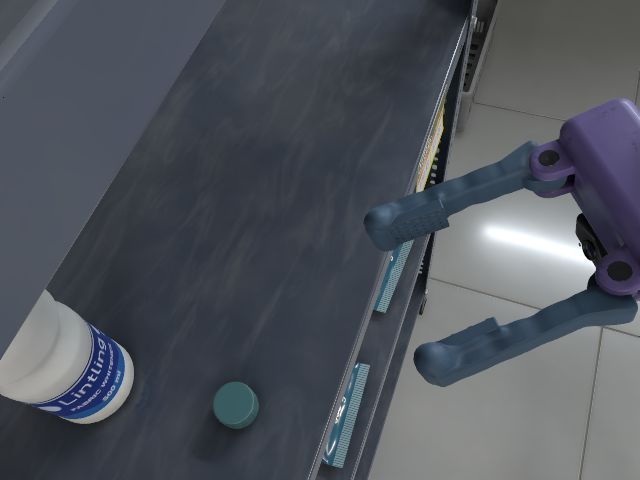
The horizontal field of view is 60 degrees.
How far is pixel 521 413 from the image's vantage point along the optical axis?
1.253m

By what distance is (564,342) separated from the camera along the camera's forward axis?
51.91 inches

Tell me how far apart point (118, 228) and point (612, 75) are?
1.656 m

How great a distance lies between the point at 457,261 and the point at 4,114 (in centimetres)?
143.0

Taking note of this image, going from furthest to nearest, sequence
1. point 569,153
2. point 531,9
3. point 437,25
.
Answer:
point 531,9 → point 437,25 → point 569,153

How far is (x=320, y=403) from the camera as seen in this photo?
16.67 inches

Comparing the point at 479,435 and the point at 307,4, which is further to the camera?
the point at 479,435

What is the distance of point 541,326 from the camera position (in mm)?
237

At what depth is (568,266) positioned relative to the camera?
1.408 meters

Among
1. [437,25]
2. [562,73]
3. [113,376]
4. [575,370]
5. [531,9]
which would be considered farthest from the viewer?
[531,9]

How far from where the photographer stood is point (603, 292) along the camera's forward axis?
235 millimetres

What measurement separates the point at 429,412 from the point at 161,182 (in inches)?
37.53

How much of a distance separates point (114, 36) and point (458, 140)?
1619 millimetres

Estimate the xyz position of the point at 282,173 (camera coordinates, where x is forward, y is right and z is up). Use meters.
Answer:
(0.529, -0.036, 0.063)

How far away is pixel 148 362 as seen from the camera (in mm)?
453

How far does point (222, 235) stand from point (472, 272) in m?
1.044

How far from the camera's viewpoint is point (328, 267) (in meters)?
0.477

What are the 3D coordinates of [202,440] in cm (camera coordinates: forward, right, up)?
(41.9, -8.9, -15.1)

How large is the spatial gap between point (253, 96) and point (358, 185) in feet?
0.519

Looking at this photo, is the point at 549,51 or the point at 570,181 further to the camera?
the point at 549,51

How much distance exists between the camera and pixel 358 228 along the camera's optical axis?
19.38 inches

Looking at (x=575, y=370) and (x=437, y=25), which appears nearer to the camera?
(x=437, y=25)

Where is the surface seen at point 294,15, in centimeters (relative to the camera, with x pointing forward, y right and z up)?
(63.1, -2.9, 25.5)
